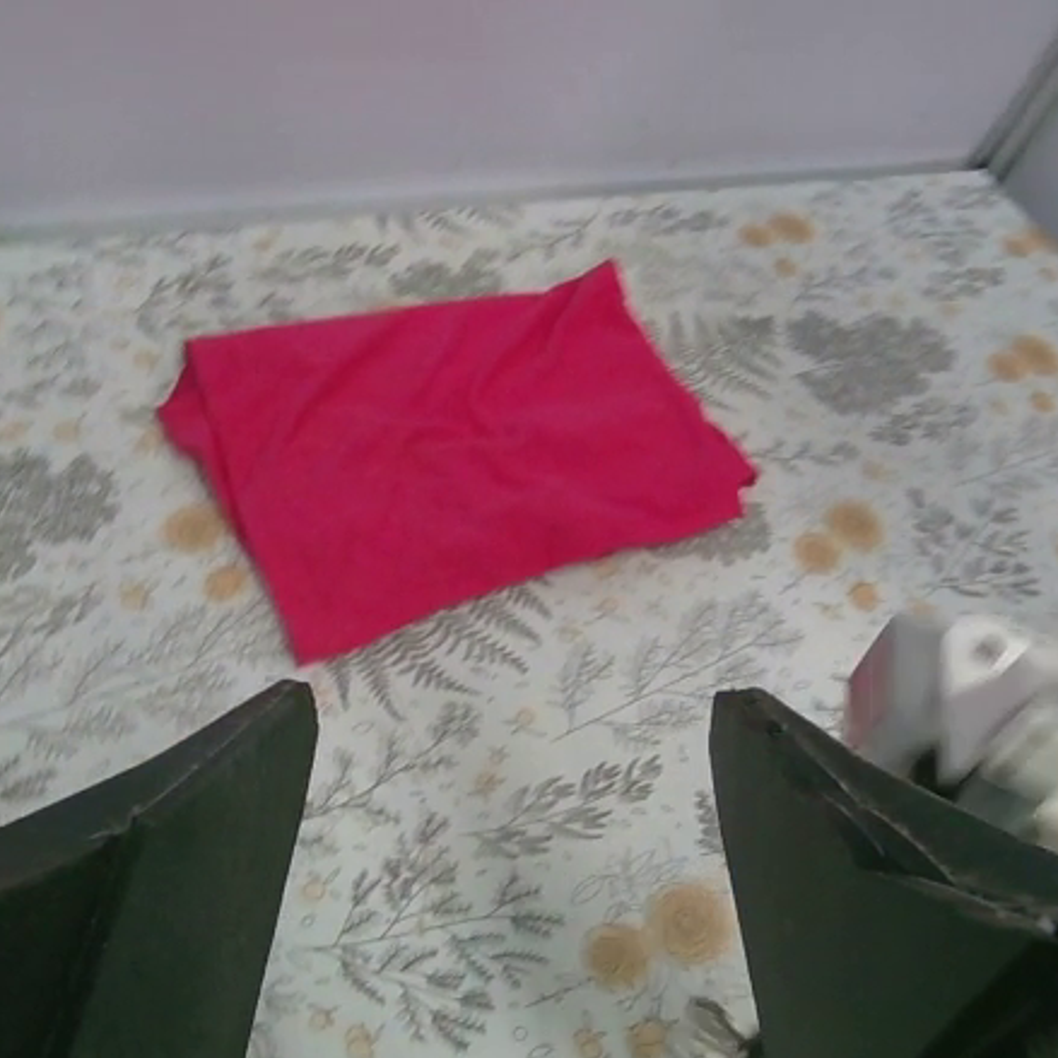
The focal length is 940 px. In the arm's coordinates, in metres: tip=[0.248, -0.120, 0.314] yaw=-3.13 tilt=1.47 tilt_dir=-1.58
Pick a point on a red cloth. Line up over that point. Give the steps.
Red cloth: pixel (406, 461)
Going straight down, the gripper lands at: (375, 1024)
Error right in the image ≈ -0.012 m (measured parallel to the ground, though from here the point appears right of the landing spot)
Error up in the image ≈ 0.292 m
Image right, in the arm's axes = (cos(yaw), sin(yaw)) = (cos(-3.13), sin(-3.13)) = (-1.000, -0.012)
Image up, in the arm's axes = (-sin(yaw), cos(yaw)) = (0.012, -1.000)
Move = error right × image right + error up × image up = -0.012 × (-1.000, -0.012) + 0.292 × (0.012, -1.000) = (0.016, -0.292) m
Target = tip + move = (0.248, -0.120) + (0.016, -0.292) = (0.264, -0.412) m
Length of the move = √(0.016² + (-0.292)²) = 0.292 m
Lined up before the move (within 0.02 m)? 0.292 ≥ 0.02, so no
